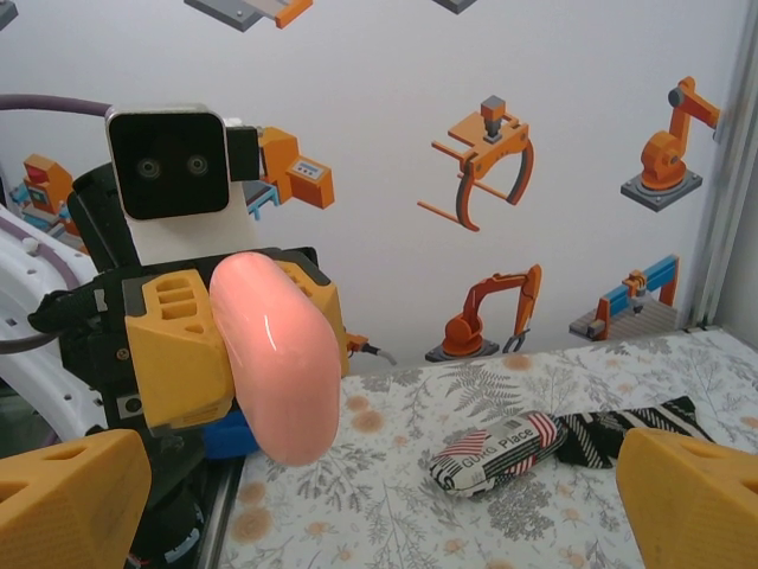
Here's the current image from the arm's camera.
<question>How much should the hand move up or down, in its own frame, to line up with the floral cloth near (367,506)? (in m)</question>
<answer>Down by 0.340 m</answer>
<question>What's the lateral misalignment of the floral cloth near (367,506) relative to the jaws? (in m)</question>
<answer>Left by 0.013 m</answer>
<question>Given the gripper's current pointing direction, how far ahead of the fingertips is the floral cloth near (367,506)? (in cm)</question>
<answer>~25.4 cm</answer>
